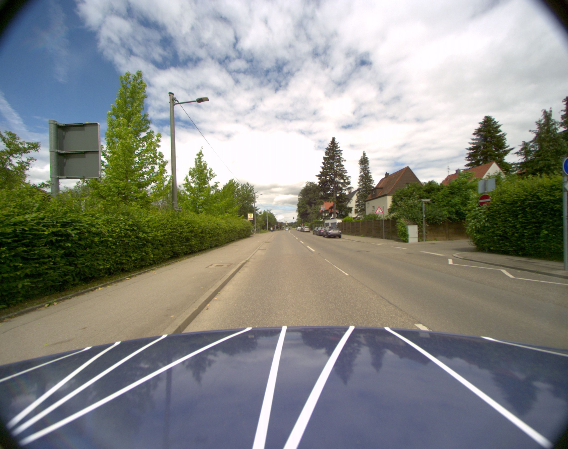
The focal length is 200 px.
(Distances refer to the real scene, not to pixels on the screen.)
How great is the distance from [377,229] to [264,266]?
16.5 m

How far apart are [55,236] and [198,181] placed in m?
14.4

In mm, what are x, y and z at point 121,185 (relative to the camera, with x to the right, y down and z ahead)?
(-7131, -1780, 8705)

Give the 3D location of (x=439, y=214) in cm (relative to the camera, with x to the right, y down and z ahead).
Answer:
(1265, -104, 1630)

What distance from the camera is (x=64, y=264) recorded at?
14.9ft

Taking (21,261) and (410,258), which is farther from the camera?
(410,258)

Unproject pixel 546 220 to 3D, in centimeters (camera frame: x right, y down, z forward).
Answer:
(952, -25, 726)

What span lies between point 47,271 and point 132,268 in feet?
8.35

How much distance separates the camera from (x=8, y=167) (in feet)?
19.0

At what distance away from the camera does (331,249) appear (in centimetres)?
1438

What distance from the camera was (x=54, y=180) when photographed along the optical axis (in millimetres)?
5427

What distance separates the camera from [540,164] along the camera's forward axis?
59.3 ft

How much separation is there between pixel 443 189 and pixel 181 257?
2101 centimetres

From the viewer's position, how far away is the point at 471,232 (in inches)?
388

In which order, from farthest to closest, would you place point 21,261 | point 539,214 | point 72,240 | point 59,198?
1. point 539,214
2. point 59,198
3. point 72,240
4. point 21,261

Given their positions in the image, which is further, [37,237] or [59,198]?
[59,198]

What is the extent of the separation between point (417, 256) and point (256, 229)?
37148 mm

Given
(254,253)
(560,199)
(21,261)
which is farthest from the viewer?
(254,253)

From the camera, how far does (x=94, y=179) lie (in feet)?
17.8

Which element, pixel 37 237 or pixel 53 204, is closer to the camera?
pixel 37 237

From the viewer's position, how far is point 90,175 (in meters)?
5.44

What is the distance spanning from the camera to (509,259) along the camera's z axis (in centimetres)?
859

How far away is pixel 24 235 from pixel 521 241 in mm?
15154
